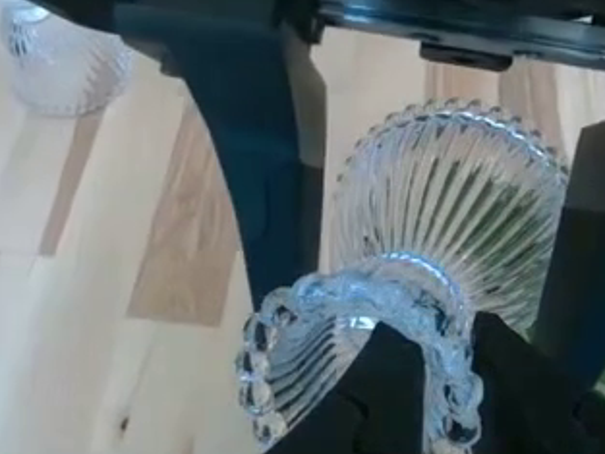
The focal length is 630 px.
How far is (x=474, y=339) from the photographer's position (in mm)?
89

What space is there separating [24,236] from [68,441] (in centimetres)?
10.8

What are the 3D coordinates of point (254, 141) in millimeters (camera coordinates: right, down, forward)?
(-8, -15, 116)

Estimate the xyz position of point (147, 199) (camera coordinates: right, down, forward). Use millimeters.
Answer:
(-79, -14, 344)

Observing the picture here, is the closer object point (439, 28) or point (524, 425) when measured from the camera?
point (524, 425)

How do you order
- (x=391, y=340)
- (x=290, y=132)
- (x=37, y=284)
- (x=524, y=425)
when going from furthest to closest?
(x=37, y=284) > (x=290, y=132) > (x=391, y=340) > (x=524, y=425)

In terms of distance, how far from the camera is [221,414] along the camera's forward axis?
0.958ft

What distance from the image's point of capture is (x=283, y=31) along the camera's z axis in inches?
3.87

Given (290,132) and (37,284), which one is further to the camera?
(37,284)

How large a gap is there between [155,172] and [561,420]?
0.310 meters

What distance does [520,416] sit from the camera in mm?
65

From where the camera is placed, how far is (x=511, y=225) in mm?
124

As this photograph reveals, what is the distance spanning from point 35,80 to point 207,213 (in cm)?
12.5

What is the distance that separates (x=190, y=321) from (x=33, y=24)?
0.176 m

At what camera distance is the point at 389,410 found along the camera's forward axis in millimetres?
68

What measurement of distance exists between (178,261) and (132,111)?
99mm

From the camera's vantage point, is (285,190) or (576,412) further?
(285,190)

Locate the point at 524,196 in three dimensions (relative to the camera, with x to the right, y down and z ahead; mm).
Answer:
(46, -6, 124)

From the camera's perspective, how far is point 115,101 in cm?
37.3

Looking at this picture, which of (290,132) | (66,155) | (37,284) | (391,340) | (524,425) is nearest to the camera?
(524,425)

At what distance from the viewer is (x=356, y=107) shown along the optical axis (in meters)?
0.361

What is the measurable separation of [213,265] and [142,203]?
5.3 centimetres

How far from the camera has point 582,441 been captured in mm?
59
